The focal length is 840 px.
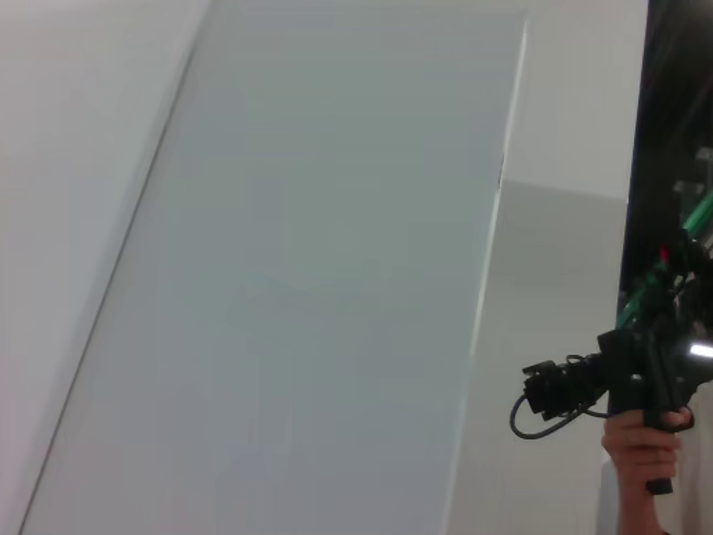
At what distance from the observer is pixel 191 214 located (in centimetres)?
94.1

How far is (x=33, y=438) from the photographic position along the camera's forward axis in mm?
820

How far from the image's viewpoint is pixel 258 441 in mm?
847

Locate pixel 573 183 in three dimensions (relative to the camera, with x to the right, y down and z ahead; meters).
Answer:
(0.520, -0.202, 2.046)

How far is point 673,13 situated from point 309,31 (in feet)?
11.018

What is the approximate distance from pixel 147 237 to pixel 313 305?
20.4cm

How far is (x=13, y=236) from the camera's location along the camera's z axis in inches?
28.33

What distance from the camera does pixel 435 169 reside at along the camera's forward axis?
0.953 m

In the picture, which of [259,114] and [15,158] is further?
[259,114]

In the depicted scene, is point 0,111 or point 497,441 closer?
point 0,111

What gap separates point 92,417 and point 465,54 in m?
0.589

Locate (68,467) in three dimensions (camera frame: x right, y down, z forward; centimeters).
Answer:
(-28.8, 20.0, 84.4)

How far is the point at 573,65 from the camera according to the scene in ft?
7.125

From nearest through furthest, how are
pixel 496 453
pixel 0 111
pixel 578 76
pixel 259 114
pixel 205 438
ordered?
1. pixel 0 111
2. pixel 205 438
3. pixel 259 114
4. pixel 496 453
5. pixel 578 76

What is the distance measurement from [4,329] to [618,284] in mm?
1517

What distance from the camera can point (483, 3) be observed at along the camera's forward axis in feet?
7.376

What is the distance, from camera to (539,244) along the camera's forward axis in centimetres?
199.3
